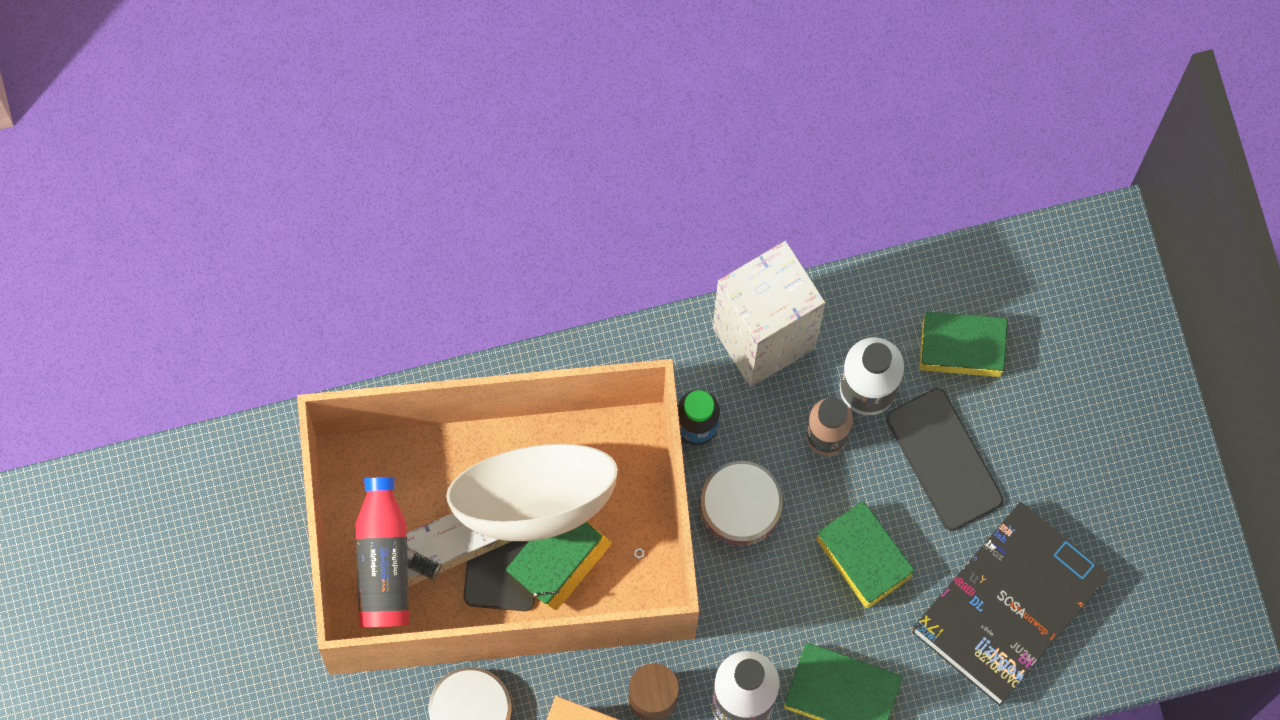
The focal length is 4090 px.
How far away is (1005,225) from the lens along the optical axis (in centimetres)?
434.2

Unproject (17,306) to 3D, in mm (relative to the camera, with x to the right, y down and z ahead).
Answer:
(-782, -67, 5133)

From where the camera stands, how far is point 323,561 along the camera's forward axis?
4180mm

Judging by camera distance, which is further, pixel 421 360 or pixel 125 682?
pixel 421 360

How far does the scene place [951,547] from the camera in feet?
13.987

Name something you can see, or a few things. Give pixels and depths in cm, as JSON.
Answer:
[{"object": "sponge", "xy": [558, 562], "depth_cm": 419.2}]

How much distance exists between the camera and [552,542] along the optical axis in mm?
4201

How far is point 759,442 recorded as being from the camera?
14.064ft

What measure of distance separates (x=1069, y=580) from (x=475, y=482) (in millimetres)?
622

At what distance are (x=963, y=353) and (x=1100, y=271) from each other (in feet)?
0.598

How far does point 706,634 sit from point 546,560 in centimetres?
18.8

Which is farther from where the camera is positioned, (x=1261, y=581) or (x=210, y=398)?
(x=210, y=398)

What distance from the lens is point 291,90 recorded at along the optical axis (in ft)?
17.061

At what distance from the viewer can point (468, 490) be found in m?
4.195

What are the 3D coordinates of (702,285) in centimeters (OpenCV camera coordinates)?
(7.9, -9.4, 514.8)

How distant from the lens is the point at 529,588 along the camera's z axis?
4.195 meters

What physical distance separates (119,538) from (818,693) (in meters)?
0.744

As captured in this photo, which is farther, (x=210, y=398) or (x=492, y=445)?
(x=210, y=398)
